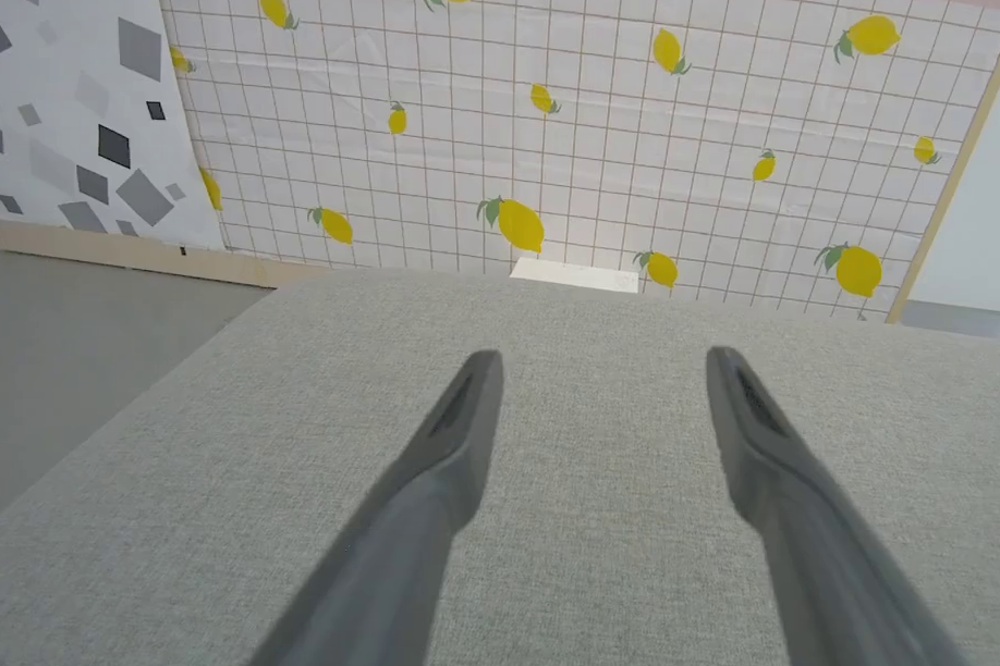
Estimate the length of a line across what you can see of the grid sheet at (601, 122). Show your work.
Real span ≈ 122.3 cm
Edges: (180, 80), (955, 159)
Span in the image = √((955 − 180)² + (159 − 80)²) = 779 px
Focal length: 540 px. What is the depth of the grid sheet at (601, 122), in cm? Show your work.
Distance = focal length × real span / span in the image = 540 × 122.3 / 779 = 84.8 cm
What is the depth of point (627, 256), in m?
0.935
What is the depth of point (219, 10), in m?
0.787
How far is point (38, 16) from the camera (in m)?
0.807
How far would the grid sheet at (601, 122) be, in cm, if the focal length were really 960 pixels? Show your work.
Distance = focal length × real span / span in the image = 960 × 122.3 / 779 = 150.7 cm
